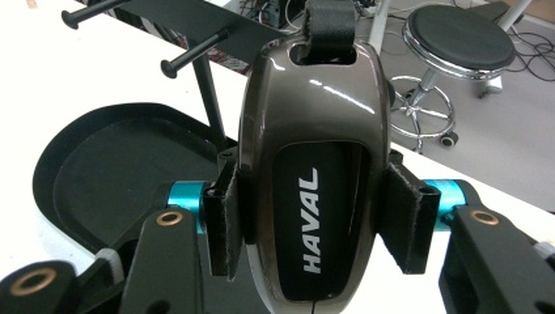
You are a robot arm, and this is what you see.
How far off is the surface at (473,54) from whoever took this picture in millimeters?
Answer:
775 mm
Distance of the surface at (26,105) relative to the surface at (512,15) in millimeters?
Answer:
1836 mm
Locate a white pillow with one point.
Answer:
no white pillow visible
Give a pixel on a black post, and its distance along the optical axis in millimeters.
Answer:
(208,94), 217 mm
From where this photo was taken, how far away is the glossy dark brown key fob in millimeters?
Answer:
80 mm
